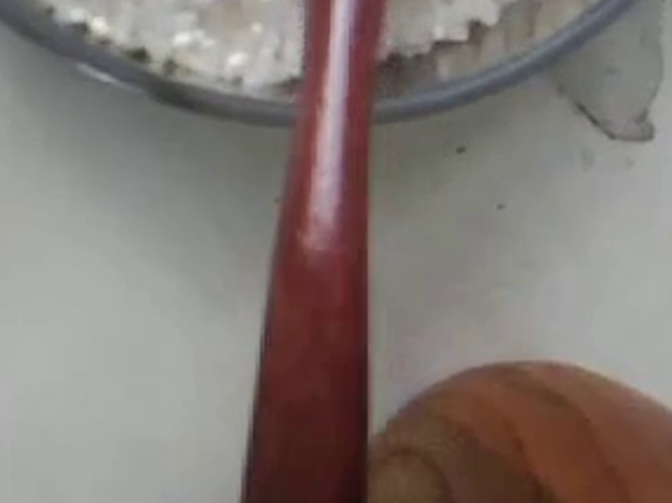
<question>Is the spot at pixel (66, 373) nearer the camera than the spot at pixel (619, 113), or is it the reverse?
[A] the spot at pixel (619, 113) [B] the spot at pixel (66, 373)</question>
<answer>B</answer>
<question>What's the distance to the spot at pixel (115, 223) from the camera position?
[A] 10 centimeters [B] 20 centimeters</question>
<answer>B</answer>
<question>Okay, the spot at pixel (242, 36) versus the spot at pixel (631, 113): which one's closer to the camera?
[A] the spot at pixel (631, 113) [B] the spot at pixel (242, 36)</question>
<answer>B</answer>
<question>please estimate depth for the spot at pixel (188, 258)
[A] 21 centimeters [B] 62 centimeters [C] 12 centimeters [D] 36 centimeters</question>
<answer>A</answer>
